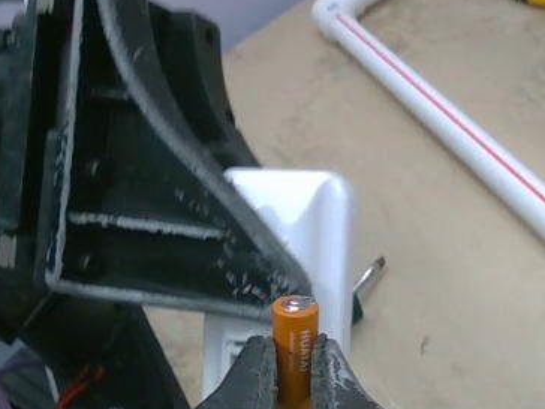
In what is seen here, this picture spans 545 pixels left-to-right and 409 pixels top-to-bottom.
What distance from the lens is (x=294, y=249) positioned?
0.652 ft

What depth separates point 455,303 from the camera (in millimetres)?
388

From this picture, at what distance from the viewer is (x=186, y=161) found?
0.644 feet

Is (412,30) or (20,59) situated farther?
(412,30)

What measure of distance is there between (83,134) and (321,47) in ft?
1.539

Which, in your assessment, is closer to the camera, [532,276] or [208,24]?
[208,24]

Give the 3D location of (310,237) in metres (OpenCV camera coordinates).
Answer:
(0.012, 0.010, 0.198)

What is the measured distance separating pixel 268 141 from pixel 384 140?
0.357ft

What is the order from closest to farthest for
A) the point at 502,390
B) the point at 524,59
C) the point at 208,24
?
1. the point at 208,24
2. the point at 502,390
3. the point at 524,59

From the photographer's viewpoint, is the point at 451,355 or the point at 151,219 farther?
the point at 451,355

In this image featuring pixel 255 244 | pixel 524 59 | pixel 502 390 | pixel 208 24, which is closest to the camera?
pixel 255 244

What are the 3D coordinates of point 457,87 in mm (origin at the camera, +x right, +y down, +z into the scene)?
(149, -93, 520)

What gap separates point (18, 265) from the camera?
0.662ft

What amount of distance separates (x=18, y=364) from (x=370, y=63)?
0.373 meters

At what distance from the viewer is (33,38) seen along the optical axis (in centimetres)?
20.5

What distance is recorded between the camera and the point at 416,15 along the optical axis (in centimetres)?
61.2

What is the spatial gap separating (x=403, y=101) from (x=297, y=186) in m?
0.338

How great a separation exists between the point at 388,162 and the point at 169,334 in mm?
206

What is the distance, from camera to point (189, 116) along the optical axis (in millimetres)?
238

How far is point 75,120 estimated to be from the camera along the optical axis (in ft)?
0.657

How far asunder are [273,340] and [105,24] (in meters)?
0.113

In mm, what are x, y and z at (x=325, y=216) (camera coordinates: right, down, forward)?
(16, 4, 199)

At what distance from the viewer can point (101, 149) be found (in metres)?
0.209
